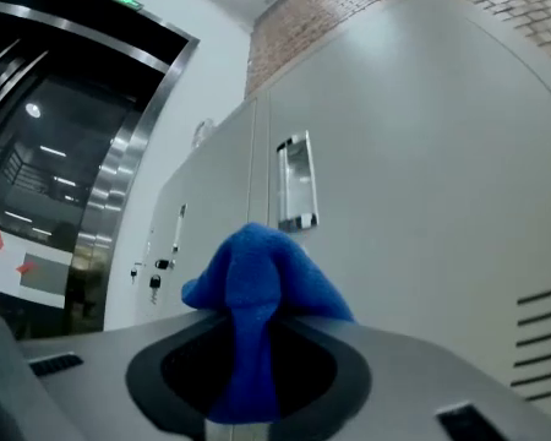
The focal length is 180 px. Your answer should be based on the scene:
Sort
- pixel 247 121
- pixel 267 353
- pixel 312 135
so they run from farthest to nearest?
pixel 247 121, pixel 312 135, pixel 267 353

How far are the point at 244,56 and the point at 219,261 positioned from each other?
2457mm

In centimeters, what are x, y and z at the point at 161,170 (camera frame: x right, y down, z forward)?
(-50.5, -22.2, 71.1)

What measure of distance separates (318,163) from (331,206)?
0.045m

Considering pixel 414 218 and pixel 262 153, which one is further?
pixel 262 153

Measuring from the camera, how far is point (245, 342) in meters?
0.086

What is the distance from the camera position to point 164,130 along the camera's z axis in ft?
2.503

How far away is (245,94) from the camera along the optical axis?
1.382 meters

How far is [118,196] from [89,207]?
0.242 m

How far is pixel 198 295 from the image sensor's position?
10.6cm

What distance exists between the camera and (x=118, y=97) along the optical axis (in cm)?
75.0

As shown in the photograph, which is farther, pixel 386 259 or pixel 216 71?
pixel 216 71

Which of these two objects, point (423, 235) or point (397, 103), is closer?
point (423, 235)

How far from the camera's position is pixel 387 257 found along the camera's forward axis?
109 mm

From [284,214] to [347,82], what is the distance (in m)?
0.155

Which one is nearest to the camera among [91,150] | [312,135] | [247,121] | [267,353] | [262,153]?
[267,353]

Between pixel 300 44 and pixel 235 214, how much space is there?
4.957 feet

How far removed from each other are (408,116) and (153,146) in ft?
3.016

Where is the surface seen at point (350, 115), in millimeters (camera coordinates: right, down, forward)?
(71, -95, 153)

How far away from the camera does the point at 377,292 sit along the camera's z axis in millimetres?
107

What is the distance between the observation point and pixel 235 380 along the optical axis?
0.272ft

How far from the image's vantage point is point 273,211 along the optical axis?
0.188m

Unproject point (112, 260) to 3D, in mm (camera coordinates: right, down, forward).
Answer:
(-560, 145, 491)
